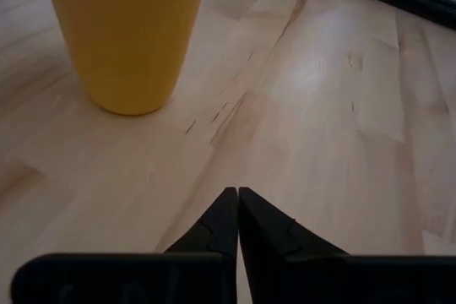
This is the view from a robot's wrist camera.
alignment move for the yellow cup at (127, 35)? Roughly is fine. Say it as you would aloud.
Left by five centimetres and up by six centimetres
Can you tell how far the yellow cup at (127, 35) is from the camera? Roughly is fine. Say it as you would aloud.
Thirteen centimetres
